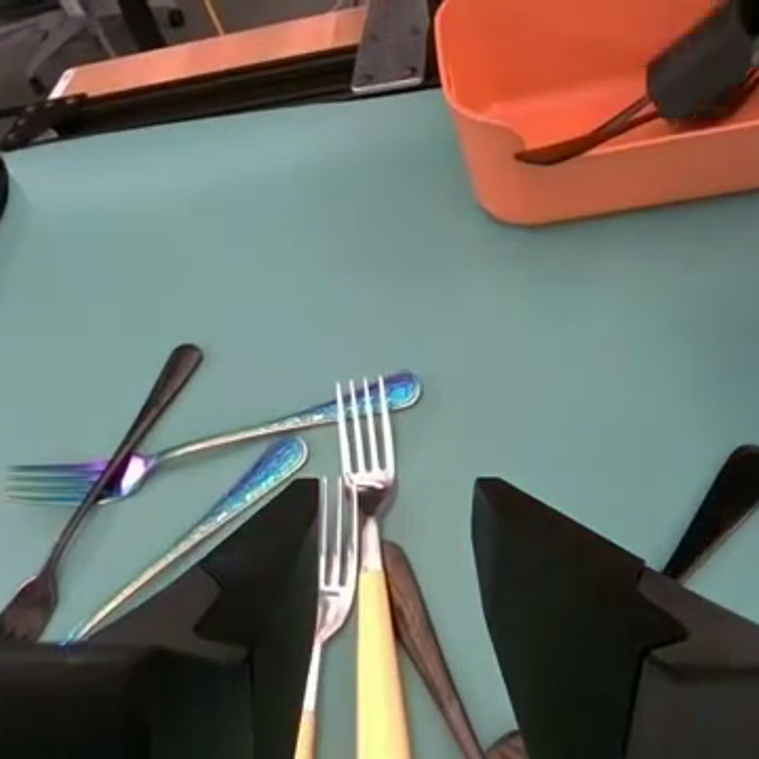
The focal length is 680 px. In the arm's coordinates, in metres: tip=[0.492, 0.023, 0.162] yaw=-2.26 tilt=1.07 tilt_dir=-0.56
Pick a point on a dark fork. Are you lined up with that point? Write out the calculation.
Dark fork: pixel (22, 620)
Spot straight below the gripper: (477, 749)
Offset right in the picture: about -0.192 m
Offset up in the picture: about 0.061 m
Picture right, in the arm's axes = (cos(yaw), sin(yaw)) = (cos(-2.26), sin(-2.26)) = (-0.636, -0.772)
Picture up, in the arm's axes = (-sin(yaw), cos(yaw)) = (0.772, -0.636)
Move = offset right * picture right + offset up * picture up = -0.192 * (-0.636, -0.772) + 0.061 * (0.772, -0.636) = (0.169, 0.109) m
Target = tip + move = (0.492, 0.023) + (0.169, 0.109) = (0.661, 0.132) m
Length of the move = sqrt(0.169^2 + 0.109^2) = 0.201 m
Lined up (within 0.02 m)? 0.201 >= 0.02, so no
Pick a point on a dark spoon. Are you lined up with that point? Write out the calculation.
Dark spoon: pixel (749, 477)
Spot straight below the gripper: (477, 749)
Offset right in the picture: about 0.117 m
Offset up in the picture: about 0.086 m
Picture right, in the arm's axes = (cos(yaw), sin(yaw)) = (cos(-2.26), sin(-2.26)) = (-0.636, -0.772)
Picture up, in the arm's axes = (-sin(yaw), cos(yaw)) = (0.772, -0.636)
Move = offset right * picture right + offset up * picture up = 0.117 * (-0.636, -0.772) + 0.086 * (0.772, -0.636) = (-0.008, -0.145) m
Target = tip + move = (0.492, 0.023) + (-0.008, -0.145) = (0.484, -0.122) m
Length of the move = sqrt((-0.008)^2 + (-0.145)^2) = 0.145 m
Lined up (within 0.02 m)? 0.145 >= 0.02, so no
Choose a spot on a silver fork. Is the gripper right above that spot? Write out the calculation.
Silver fork: pixel (336, 576)
Spot straight below the gripper: (477, 749)
Offset right in the picture: about -0.048 m
Offset up in the picture: about 0.066 m
Picture right, in the arm's axes = (cos(yaw), sin(yaw)) = (cos(-2.26), sin(-2.26)) = (-0.636, -0.772)
Picture up, in the arm's axes = (-sin(yaw), cos(yaw)) = (0.772, -0.636)
Move = offset right * picture right + offset up * picture up = -0.048 * (-0.636, -0.772) + 0.066 * (0.772, -0.636) = (0.081, -0.005) m
Target = tip + move = (0.492, 0.023) + (0.081, -0.005) = (0.573, 0.018) m
Length of the move = sqrt(0.081^2 + (-0.005)^2) = 0.081 m
Lined up (within 0.02 m)? 0.081 >= 0.02, so no
